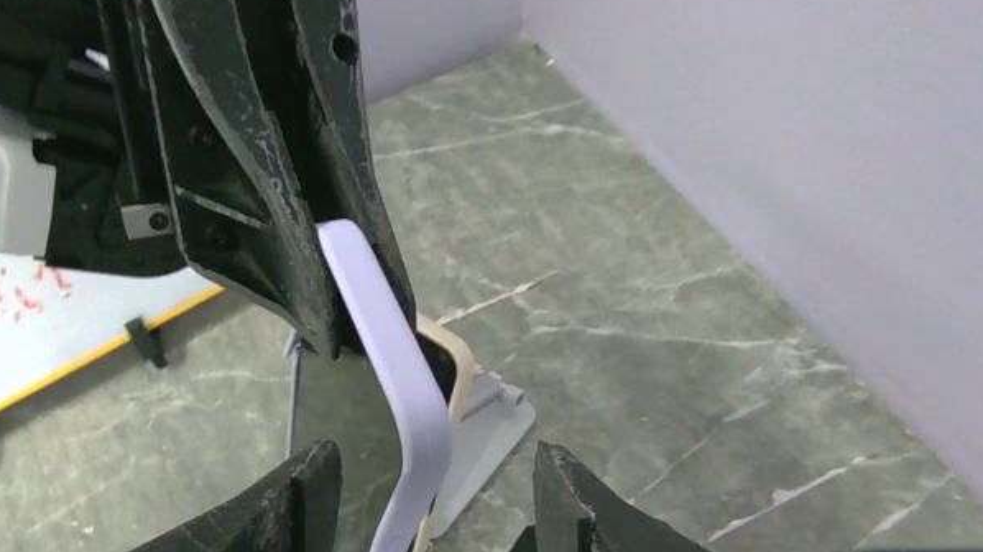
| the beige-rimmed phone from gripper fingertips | 18.9 centimetres. |
